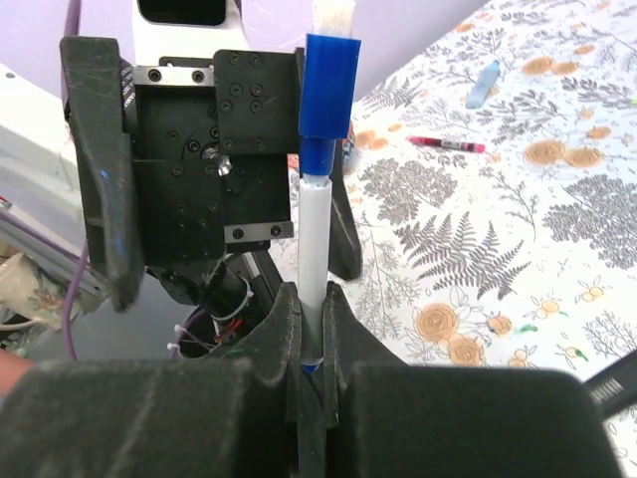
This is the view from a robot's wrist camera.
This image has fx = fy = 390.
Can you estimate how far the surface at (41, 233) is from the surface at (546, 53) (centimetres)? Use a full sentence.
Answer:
Between the surface at (546, 53) and the surface at (41, 233), the distance is 84.3 centimetres.
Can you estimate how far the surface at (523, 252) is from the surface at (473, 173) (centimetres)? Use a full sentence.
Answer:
Between the surface at (473, 173) and the surface at (523, 252), the distance is 13.3 centimetres.
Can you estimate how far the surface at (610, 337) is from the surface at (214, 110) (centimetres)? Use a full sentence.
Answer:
Between the surface at (214, 110) and the surface at (610, 337), the distance is 32.5 centimetres.
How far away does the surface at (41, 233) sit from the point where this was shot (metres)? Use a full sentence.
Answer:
From the lens, the surface at (41, 233) is about 0.660 metres away.
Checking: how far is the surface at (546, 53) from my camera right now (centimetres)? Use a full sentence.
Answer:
Seen from the camera, the surface at (546, 53) lies at a depth of 54.7 centimetres.
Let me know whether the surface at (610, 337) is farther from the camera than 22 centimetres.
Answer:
yes
